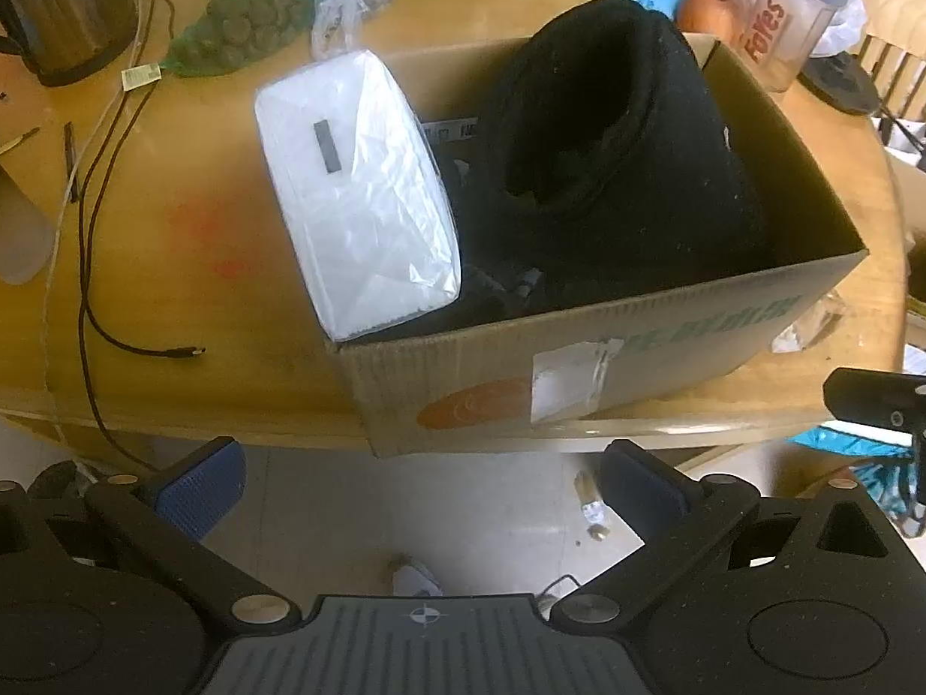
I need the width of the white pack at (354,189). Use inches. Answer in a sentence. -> The physical width of the white pack at (354,189) comes out to 2.1 inches.
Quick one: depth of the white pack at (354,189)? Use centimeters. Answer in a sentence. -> Looking through the camera, the white pack at (354,189) is about 17.7 centimeters away.
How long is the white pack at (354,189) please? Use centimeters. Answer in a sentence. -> In the real world, the longest dimension of the white pack at (354,189) is about 9.2 centimeters.
